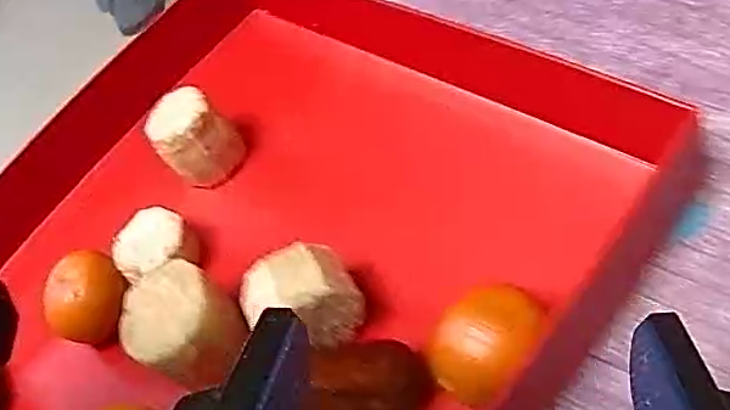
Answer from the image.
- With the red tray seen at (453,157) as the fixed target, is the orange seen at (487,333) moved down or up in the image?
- up
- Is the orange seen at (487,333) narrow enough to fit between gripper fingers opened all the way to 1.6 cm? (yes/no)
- no
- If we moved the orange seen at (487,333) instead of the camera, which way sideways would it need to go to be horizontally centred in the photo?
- left
